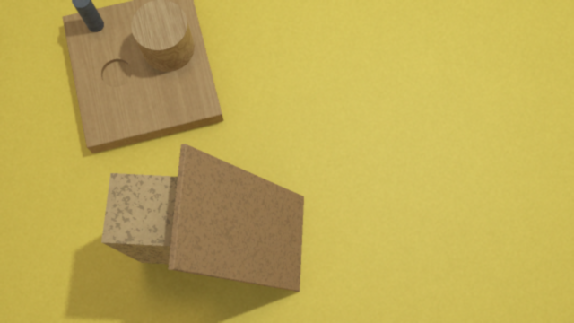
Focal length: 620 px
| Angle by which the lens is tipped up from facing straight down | 16 deg |
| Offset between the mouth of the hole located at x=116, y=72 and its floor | 0.4 cm |
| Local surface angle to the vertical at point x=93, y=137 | 90 deg |
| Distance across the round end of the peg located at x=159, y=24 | 4.1 cm |
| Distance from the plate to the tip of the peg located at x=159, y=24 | 3.9 cm |
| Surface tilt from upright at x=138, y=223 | 90 deg |
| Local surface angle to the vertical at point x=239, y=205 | 30 deg |
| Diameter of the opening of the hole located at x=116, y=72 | 2.4 cm |
